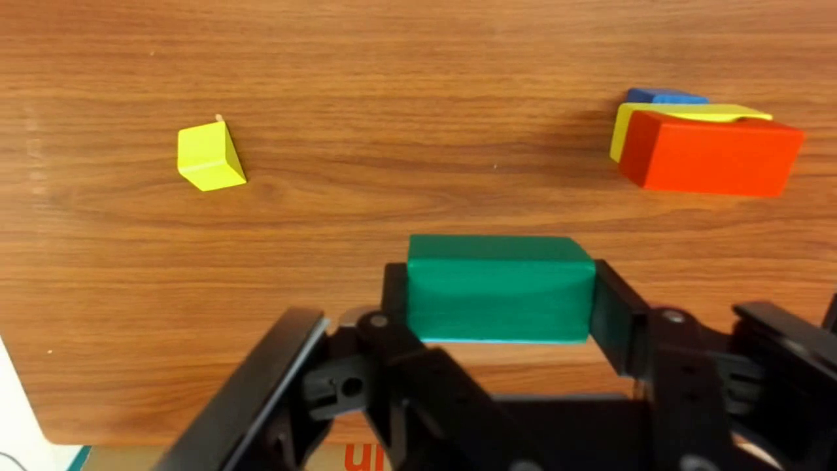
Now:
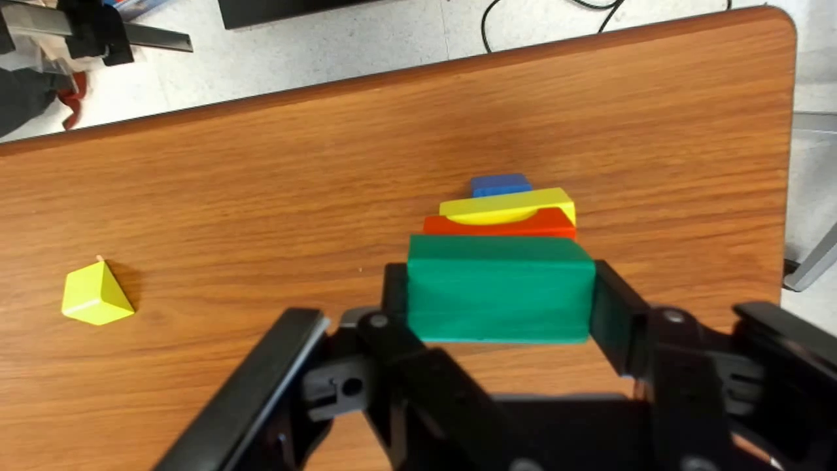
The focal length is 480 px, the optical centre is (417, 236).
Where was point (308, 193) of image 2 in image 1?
[465, 79]
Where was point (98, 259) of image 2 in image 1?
[217, 118]
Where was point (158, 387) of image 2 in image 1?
[253, 264]
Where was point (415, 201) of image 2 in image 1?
[569, 104]
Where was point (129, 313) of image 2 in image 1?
[242, 181]
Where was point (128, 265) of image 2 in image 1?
[250, 130]
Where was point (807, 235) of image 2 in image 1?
hidden
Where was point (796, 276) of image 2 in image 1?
hidden
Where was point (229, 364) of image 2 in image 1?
[335, 248]
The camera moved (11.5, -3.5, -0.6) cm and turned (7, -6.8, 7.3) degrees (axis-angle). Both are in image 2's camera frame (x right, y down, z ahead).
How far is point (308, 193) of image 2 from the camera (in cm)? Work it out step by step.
Match in image 1: (465, 79)
Lens distortion: small
Without the rotation = (465, 79) rotated by (-7, 6.8, -7.3) degrees = (504, 131)
Shift in x = 504 - 308 = 196 px
Pixels from centre = 504 - 417 = 87 px
Depth = (focal length · move right - pixels from centre · move ahead) / shift = (480 · 11.5 - 87 · (-0.6)) / 196 = (5520 - (-52.2)) / 196 = 5572.2 / 196 = 28.4 cm
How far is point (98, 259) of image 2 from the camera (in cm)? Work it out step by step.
Match in image 1: (217, 118)
Lens distortion: small
Without the rotation = (217, 118) rotated by (-7, 6.8, -7.3) degrees = (275, 203)
Shift in x = 275 - 98 = 177 px
Pixels from centre = 275 - 417 = -142 px
Depth = (focal length · move right - pixels from centre · move ahead) / shift = (480 · 11.5 - (-142) · (-0.6)) / 177 = (5520 - 85.2) / 177 = 5434.8 / 177 = 30.7 cm
